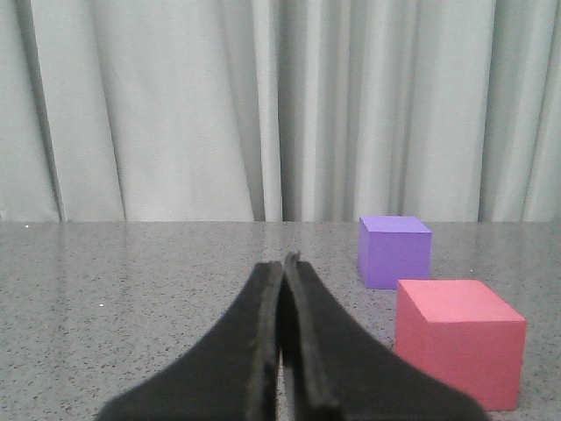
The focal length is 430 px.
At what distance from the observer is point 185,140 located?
64.8 centimetres

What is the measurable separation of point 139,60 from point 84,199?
222mm

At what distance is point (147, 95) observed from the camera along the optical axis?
64.2 centimetres

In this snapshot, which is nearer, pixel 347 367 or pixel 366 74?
pixel 347 367

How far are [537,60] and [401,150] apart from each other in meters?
0.225

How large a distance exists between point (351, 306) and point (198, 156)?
1.170 feet

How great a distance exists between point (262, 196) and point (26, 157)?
0.351 meters

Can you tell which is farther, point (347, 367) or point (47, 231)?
point (47, 231)

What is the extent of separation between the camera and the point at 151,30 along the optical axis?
62.5cm

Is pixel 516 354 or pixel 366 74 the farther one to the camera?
pixel 366 74

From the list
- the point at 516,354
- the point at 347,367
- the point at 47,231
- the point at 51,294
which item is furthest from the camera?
the point at 47,231

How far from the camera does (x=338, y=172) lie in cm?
69.9

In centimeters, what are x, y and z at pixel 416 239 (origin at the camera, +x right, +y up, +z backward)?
(13.2, -4.7, -41.8)

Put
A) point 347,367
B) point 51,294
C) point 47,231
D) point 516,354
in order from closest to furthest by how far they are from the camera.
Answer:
point 347,367
point 516,354
point 51,294
point 47,231

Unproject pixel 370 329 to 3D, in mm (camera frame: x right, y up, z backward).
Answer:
(73, -113, -353)

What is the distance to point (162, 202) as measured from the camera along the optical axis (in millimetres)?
665

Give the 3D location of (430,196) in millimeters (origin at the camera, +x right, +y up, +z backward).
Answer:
(236, -9, -679)

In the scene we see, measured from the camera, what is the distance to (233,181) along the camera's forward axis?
25.93 inches

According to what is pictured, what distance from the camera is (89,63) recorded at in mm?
609

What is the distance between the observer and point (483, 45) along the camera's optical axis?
615 millimetres

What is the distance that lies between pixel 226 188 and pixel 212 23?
239 mm

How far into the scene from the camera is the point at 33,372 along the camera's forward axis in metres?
0.297

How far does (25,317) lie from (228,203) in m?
0.334
